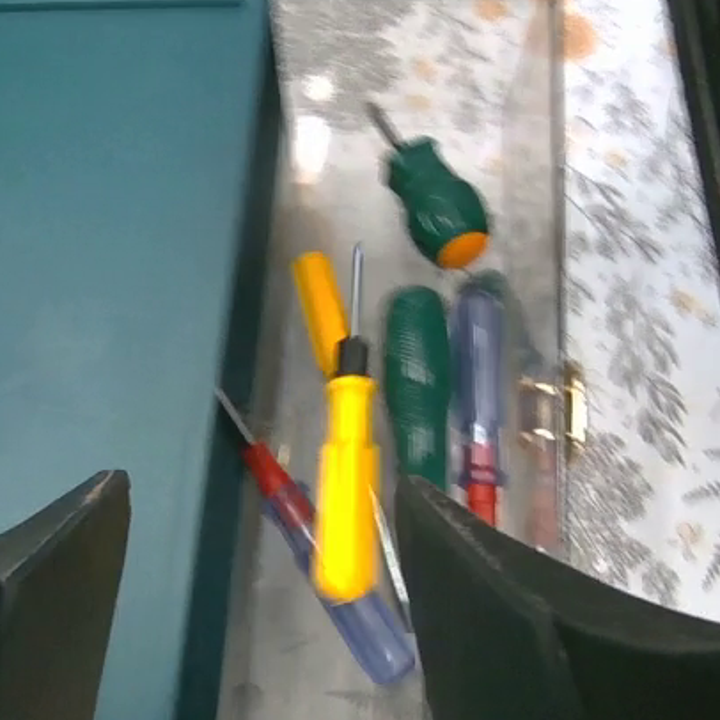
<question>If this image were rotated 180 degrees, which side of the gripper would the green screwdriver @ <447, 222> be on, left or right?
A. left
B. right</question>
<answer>A.</answer>
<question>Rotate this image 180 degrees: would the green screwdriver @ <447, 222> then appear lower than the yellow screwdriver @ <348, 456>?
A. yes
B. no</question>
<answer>A.</answer>
